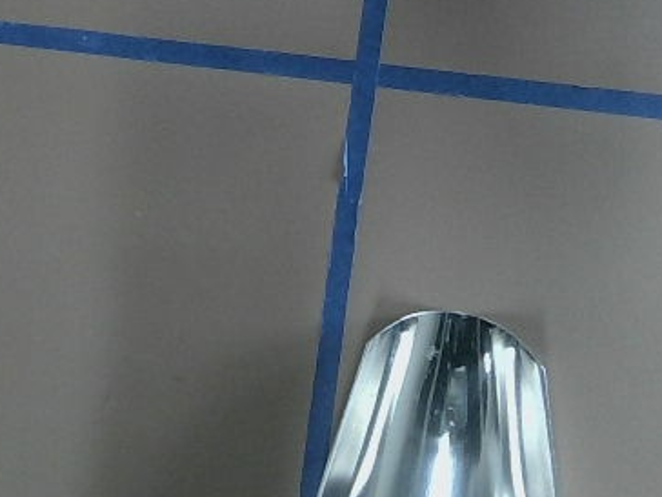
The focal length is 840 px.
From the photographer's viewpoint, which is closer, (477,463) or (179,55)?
(477,463)

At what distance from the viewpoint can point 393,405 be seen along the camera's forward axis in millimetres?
341

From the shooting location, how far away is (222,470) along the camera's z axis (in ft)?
1.201

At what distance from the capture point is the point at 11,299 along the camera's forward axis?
0.373 m

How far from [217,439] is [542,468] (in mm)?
135

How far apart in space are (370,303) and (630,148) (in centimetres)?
12.4

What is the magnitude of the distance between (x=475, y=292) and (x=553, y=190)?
5.3 cm

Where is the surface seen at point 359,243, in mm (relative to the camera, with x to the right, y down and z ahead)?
(12, -2, 353)

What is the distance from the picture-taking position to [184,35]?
35.7cm

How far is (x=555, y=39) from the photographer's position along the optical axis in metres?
0.338

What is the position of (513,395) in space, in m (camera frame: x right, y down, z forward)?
(0.073, 0.058, 0.337)

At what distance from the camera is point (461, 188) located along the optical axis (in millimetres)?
347

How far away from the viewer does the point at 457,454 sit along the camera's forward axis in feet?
1.099

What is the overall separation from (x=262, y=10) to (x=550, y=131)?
5.15 inches

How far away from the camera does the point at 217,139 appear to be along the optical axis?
35.8 cm

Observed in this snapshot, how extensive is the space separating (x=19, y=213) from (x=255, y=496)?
0.158 m

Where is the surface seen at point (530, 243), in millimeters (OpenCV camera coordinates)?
(82, -2, 345)

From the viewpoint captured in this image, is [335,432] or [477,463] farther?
[335,432]

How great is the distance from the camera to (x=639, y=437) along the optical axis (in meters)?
0.345

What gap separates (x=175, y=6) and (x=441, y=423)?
20.6 centimetres

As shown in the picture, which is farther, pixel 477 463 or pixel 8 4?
pixel 8 4
